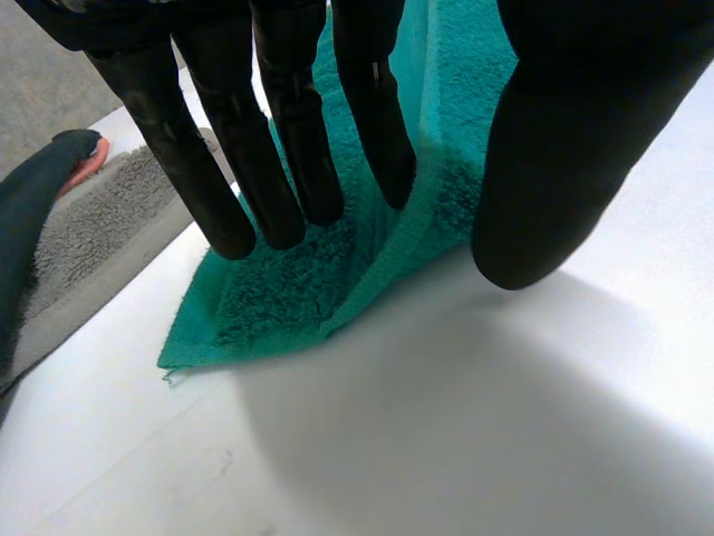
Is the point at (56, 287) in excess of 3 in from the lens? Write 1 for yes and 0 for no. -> 1
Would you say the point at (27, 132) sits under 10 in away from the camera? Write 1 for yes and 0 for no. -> 0
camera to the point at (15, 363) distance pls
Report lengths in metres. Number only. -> 0.17
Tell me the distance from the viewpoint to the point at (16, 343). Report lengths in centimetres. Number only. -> 18
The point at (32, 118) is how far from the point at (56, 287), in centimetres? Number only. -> 47
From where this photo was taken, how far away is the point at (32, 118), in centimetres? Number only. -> 54
